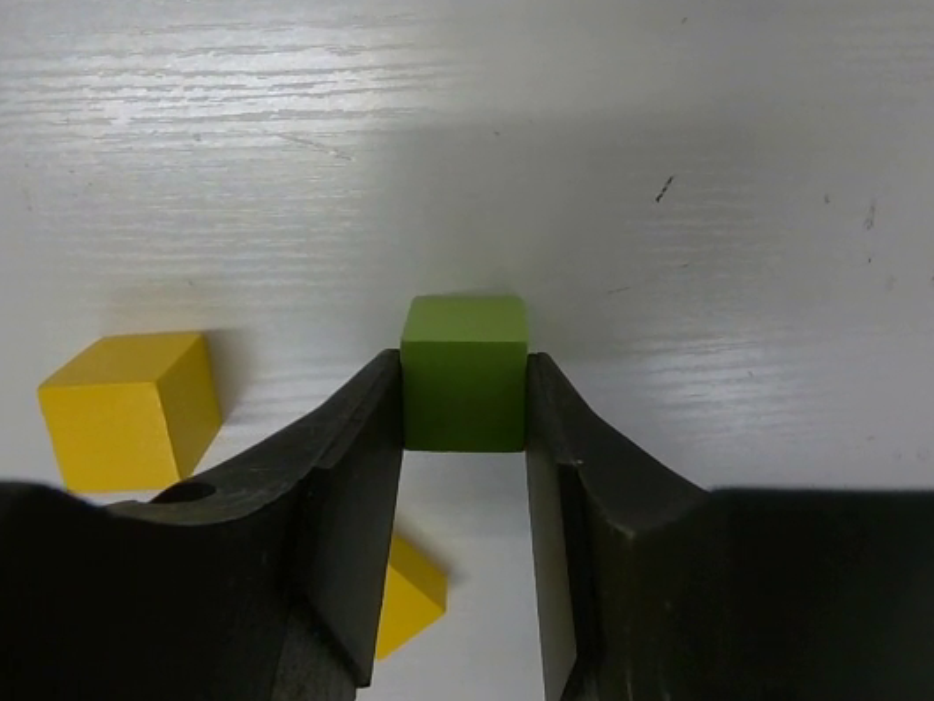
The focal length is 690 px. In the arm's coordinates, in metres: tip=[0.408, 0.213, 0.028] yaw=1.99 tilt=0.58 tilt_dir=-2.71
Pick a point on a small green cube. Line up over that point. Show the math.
Small green cube: at (462, 342)
Where the gripper would land: (464, 369)
Error right in the picture ≈ 0.000 m
Error up in the picture ≈ 0.011 m
Picture right, in the arm's axes = (cos(yaw), sin(yaw)) = (cos(1.99), sin(1.99)) = (-0.407, 0.913)
Picture up, in the arm's axes = (-sin(yaw), cos(yaw)) = (-0.913, -0.407)
Move = error right × picture right + error up × picture up = 0.000 × (-0.407, 0.913) + 0.011 × (-0.913, -0.407) = (-0.010, -0.004) m
Goal = tip + move = (0.408, 0.213) + (-0.010, -0.004) = (0.398, 0.209) m
Distance to move = √((-0.010)² + (-0.004)²) = 0.011 m
Lined up before the move (within 0.02 m)? 0.011 < 0.02, so yes
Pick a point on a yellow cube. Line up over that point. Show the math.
Yellow cube: at (133, 416)
Where the gripper would land: (464, 369)
Error right in the picture ≈ -0.066 m
Error up in the picture ≈ -0.005 m
Picture right, in the arm's axes = (cos(yaw), sin(yaw)) = (cos(1.99), sin(1.99)) = (-0.407, 0.913)
Picture up, in the arm's axes = (-sin(yaw), cos(yaw)) = (-0.913, -0.407)
Move = error right × picture right + error up × picture up = -0.066 × (-0.407, 0.913) + (-0.005) × (-0.913, -0.407) = (0.031, -0.058) m
Goal = tip + move = (0.408, 0.213) + (0.031, -0.058) = (0.439, 0.155) m
Distance to move = √(0.031² + (-0.058)²) = 0.066 m
Lined up before the move (within 0.02 m)? 0.066 ≥ 0.02, so no
